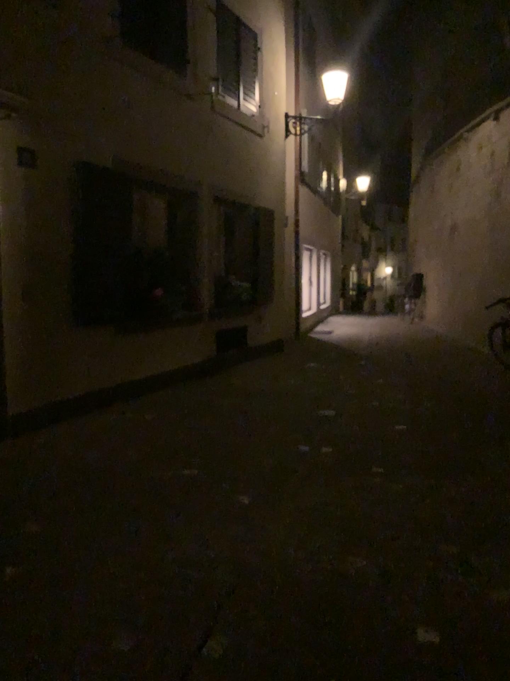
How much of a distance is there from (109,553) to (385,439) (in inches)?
108

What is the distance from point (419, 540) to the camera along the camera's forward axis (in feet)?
10.3

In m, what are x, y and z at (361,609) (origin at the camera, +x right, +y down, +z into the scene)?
(0.48, 1.22, 2.54)

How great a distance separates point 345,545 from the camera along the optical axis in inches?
123

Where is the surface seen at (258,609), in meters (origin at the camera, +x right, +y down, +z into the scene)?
(0.02, 1.24, 2.58)

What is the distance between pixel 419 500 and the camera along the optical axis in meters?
3.67

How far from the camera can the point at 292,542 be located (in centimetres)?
317

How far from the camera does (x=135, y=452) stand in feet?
14.6

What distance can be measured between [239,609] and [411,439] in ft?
9.08

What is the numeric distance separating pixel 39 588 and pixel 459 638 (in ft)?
6.12

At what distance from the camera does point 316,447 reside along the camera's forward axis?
4.84 meters

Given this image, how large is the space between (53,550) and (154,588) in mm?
642

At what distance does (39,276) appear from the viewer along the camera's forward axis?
4949 millimetres

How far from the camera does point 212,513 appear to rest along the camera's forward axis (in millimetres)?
3516

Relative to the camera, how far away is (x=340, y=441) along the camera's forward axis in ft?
16.3

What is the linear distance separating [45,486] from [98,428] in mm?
1199

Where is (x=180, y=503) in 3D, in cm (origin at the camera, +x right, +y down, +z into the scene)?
(-47, 108, 364)
